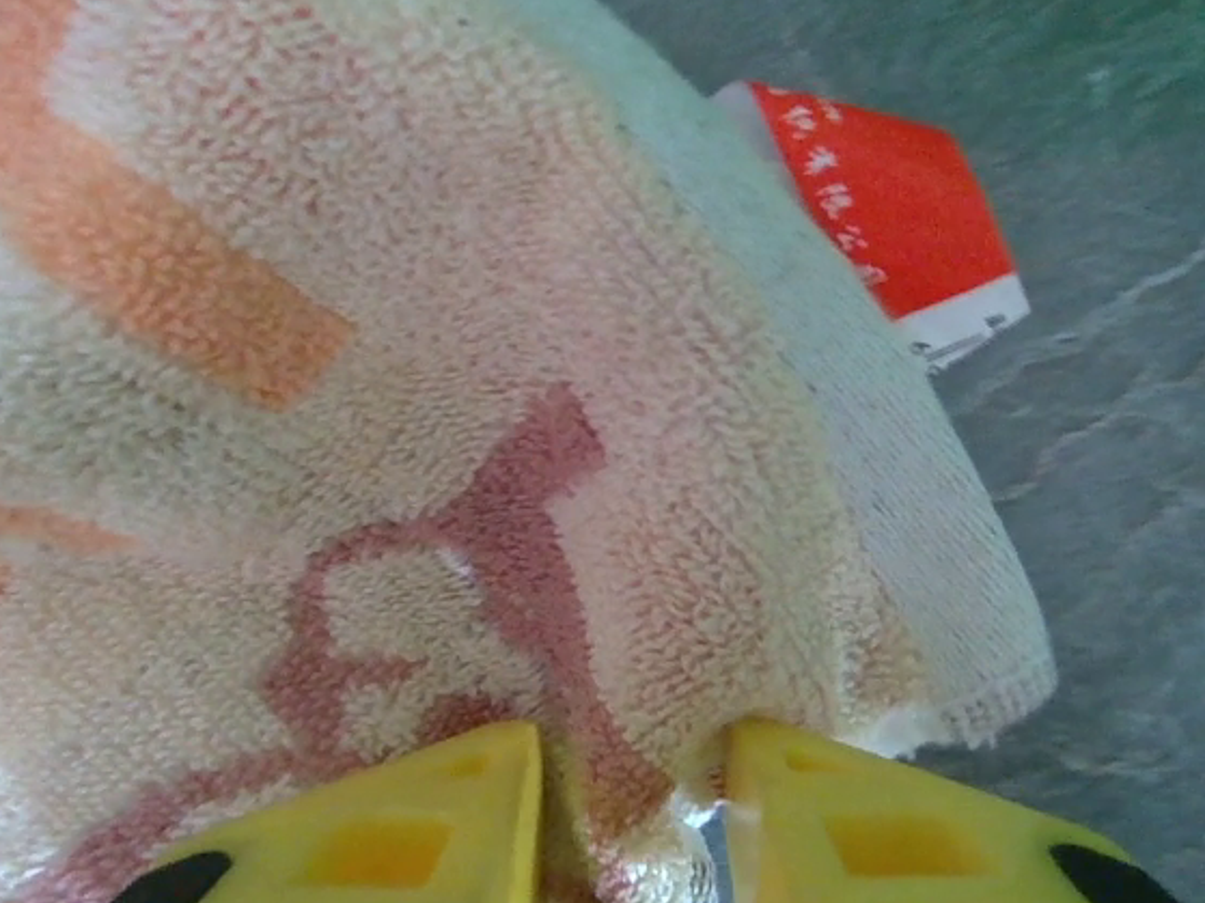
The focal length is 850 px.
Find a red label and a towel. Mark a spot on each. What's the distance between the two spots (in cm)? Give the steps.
Red label: pixel (884, 179), depth ≈ 8.3 cm
Towel: pixel (410, 384), depth ≈ 9.4 cm
Difference in the image plane ≈ 5.3 cm
Depth difference = 9.4 − 8.3 = 1.1 cm
Distance = √(difference in the image plane² + depth difference²) = √(5.3² + 1.1²) = 5.4 cm
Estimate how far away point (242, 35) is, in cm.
8.5
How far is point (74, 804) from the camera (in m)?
0.104
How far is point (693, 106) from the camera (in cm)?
8.5
